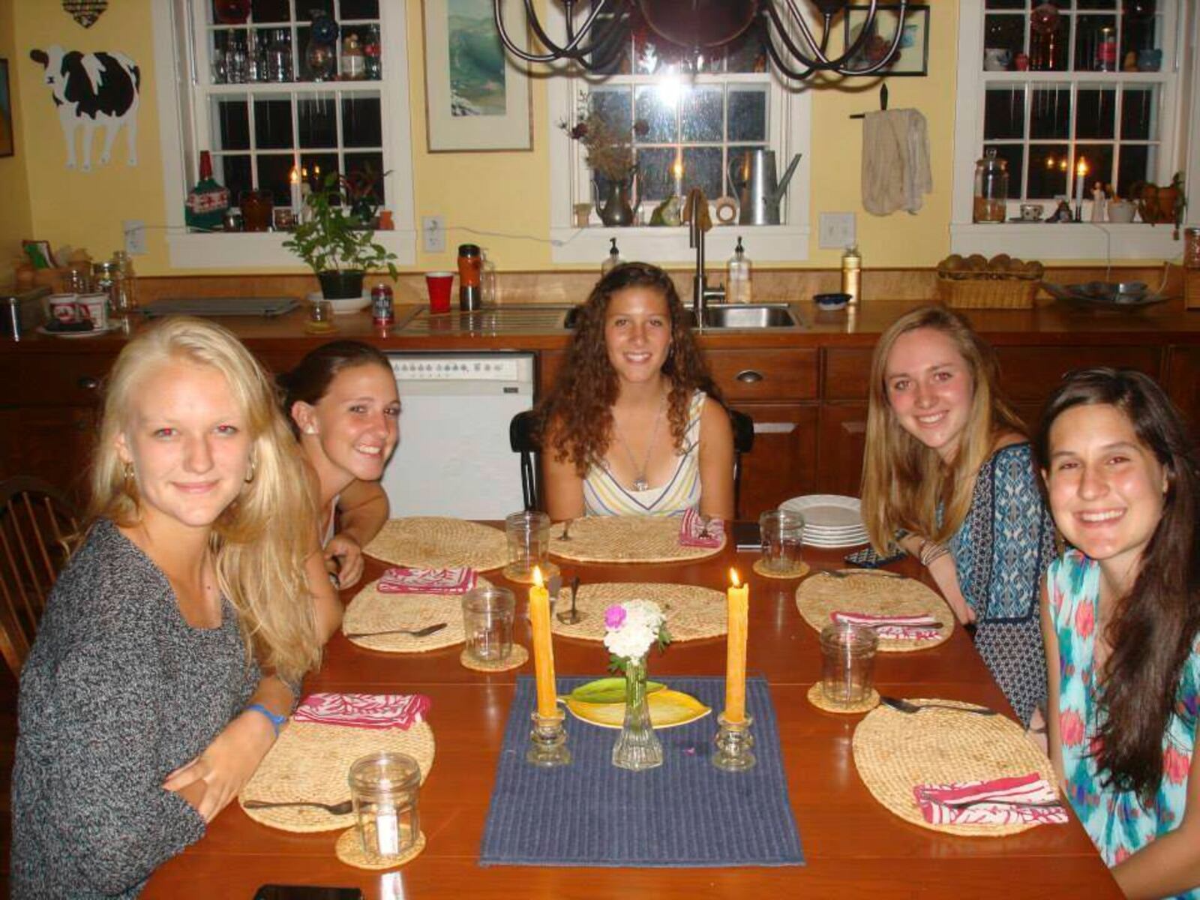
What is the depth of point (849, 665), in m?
1.647
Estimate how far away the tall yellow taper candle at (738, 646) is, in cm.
143.1
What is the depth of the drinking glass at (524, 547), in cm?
216.8
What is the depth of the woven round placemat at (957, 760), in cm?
150.5
